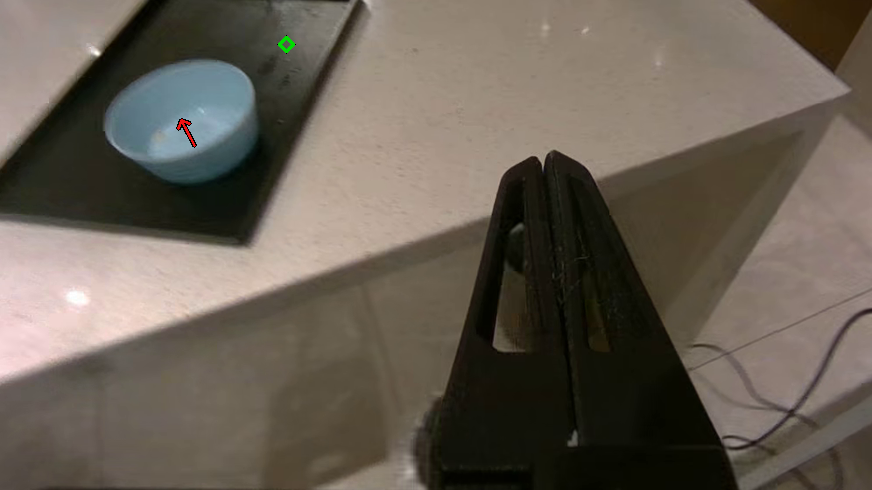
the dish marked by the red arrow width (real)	5 inches.
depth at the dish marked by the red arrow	21 inches.
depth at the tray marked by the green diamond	24 inches.
